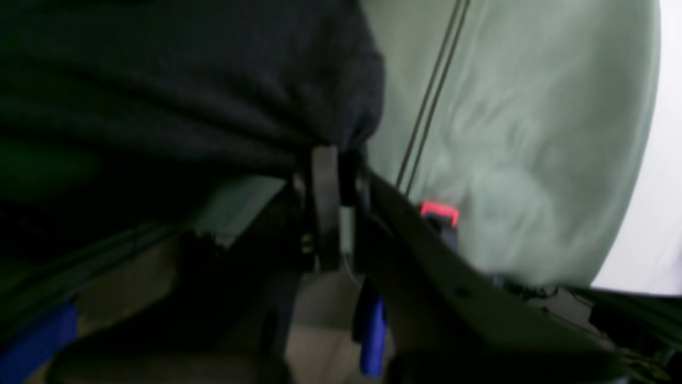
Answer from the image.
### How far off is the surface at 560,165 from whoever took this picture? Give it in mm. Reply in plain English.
The camera depth at the surface at 560,165 is 220 mm.

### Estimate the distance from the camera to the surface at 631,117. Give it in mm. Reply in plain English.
Along the camera's viewing axis, the surface at 631,117 is 223 mm out.

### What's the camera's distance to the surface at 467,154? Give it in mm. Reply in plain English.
From the viewpoint of this photo, the surface at 467,154 is 210 mm away.

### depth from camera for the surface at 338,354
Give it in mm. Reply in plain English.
The camera sees the surface at 338,354 at a depth of 982 mm.

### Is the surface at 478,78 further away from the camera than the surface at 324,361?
No

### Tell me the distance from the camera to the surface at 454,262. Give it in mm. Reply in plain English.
The distance from the camera to the surface at 454,262 is 65 mm.

